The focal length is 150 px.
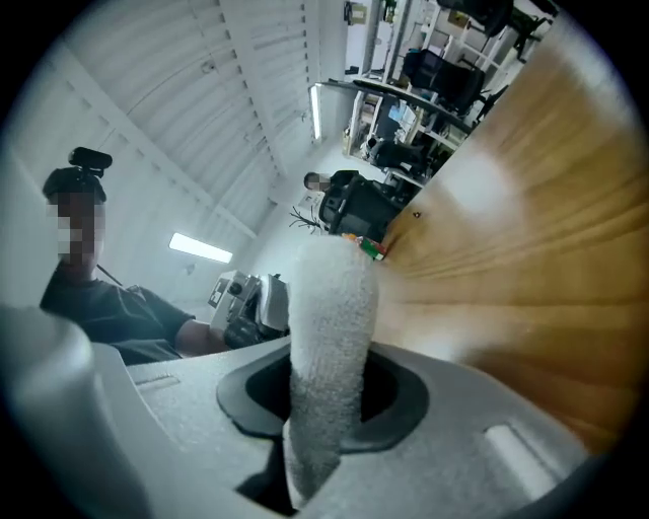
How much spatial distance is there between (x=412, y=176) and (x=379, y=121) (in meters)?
1.192

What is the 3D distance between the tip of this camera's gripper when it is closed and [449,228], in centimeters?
27.1

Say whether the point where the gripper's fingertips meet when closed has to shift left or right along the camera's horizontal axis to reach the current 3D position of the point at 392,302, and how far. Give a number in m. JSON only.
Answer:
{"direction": "right", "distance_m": 0.155}

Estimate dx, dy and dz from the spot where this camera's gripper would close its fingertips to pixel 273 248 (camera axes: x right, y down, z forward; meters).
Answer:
(-1.132, -0.301, 3.061)

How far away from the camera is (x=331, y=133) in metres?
3.580

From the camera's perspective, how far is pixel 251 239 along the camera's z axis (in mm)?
3255

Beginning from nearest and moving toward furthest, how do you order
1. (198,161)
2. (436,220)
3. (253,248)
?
(436,220), (198,161), (253,248)

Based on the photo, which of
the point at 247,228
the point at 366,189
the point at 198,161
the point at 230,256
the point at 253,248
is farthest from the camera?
the point at 253,248

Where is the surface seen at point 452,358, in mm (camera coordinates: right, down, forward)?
(131, 101, 116)

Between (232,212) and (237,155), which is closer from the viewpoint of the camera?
(237,155)

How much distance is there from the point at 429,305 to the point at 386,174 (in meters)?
3.544

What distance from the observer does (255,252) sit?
3196 mm

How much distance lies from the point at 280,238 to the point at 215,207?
151.1 centimetres

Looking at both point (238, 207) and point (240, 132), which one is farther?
point (238, 207)

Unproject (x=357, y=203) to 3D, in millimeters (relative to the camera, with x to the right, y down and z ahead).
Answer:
(213, -395, 1010)

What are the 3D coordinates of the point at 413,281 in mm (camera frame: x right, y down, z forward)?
(171, 41, 278)

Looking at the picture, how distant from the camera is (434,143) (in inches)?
70.03

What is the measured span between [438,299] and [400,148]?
2.294 m

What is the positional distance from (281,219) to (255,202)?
2.219 ft

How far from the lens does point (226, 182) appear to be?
200.8 centimetres

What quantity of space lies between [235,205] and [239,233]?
67.3cm

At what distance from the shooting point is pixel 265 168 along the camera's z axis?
267.3 cm

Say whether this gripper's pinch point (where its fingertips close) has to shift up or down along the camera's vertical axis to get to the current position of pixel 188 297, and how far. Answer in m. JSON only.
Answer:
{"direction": "down", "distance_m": 0.625}

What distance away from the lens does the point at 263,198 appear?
3.126 meters

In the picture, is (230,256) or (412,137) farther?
(230,256)

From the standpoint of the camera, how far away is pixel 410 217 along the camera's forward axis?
1.515ft

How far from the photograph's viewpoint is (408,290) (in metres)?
0.282
